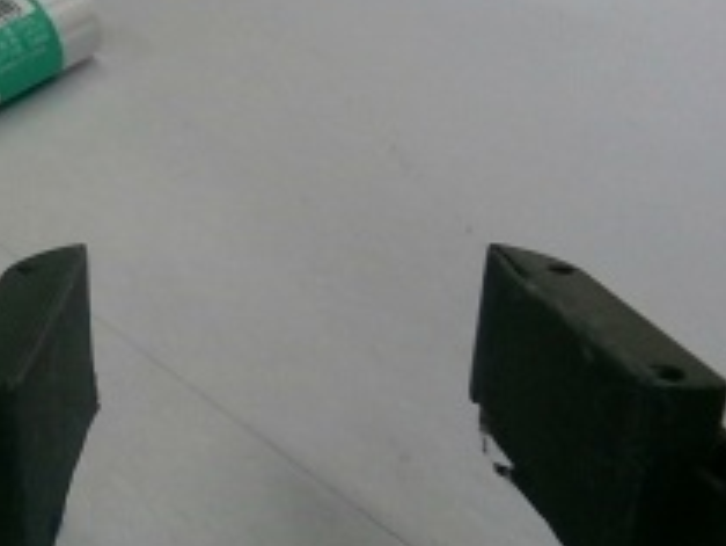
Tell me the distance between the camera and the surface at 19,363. About 2.7 inches
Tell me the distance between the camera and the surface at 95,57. About 8.5 inches
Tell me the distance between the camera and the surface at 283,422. About 5.9 inches
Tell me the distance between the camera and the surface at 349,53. About 9.0 inches
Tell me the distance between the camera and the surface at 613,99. About 8.9 inches
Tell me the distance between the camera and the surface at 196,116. About 8.0 inches
